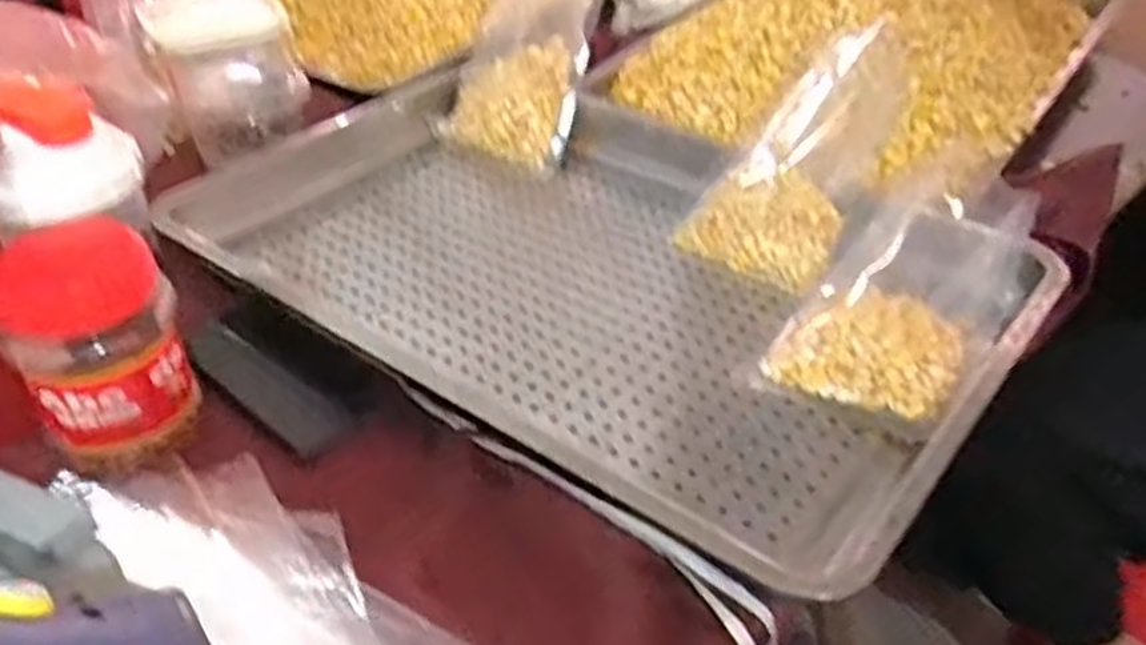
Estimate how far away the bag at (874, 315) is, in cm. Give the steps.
Opposite edges: (967, 219), (835, 407)
True span ≈ 16.4 cm
Span in the image = √((967 − 835)² + (407 − 219)²) = 230 px
Focal length ≈ 980 px
Distance from the camera = focal length × true span / span in the image = 980 × 16.4 / 230 = 69.9 cm
